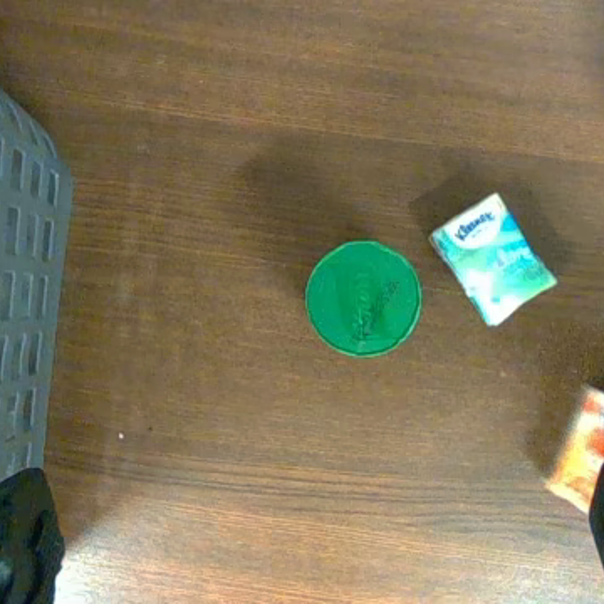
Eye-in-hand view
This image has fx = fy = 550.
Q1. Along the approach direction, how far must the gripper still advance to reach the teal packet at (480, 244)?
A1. about 0.271 m

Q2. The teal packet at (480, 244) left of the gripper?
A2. no

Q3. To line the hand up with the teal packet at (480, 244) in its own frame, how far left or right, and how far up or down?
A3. 0.102 m to the right, 0.051 m down

